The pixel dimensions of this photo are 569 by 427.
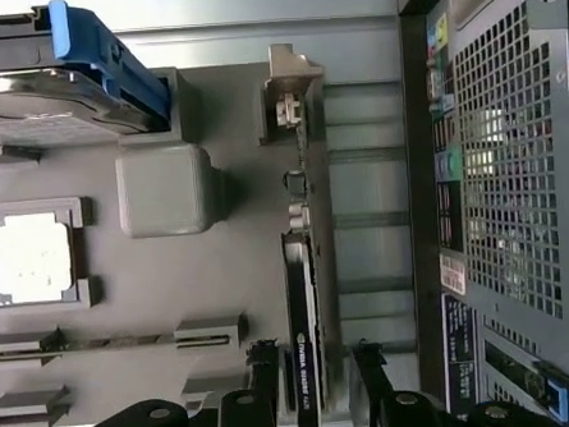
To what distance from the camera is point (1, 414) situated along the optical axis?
0.28 meters

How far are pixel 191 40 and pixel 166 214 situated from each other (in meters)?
0.17

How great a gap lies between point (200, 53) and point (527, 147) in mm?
198

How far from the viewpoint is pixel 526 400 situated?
0.19 metres

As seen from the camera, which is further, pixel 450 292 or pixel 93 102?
pixel 450 292

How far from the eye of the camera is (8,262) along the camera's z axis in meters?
0.29

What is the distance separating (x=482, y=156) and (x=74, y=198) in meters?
0.22

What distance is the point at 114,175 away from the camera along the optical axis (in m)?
0.30

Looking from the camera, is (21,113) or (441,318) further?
(441,318)

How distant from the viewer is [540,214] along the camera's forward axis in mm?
174

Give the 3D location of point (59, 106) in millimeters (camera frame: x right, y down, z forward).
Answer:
(-82, -39, 183)

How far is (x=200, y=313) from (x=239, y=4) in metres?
0.19

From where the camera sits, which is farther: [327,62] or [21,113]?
[327,62]

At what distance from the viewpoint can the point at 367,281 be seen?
0.31 metres

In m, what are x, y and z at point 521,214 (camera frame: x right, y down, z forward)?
(0.091, 0.000, 0.191)

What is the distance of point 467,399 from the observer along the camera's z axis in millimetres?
289

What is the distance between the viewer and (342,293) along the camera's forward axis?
0.31 m

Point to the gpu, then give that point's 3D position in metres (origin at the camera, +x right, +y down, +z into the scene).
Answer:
(304, 310), at (0.009, 0.044, 0.228)
